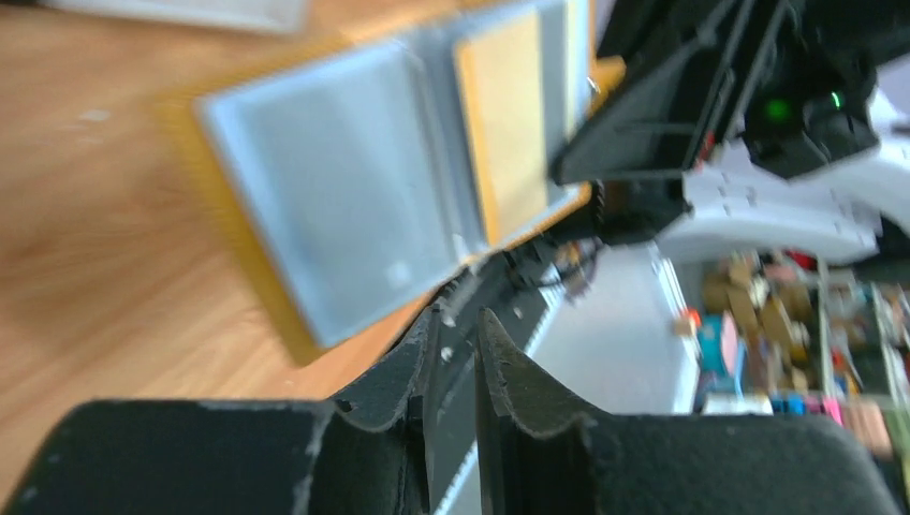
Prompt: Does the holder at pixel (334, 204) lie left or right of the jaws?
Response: Left.

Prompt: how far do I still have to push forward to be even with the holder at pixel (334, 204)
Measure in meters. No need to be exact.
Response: Approximately 0.03 m.

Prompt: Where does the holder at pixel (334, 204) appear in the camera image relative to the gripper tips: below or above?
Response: Above.

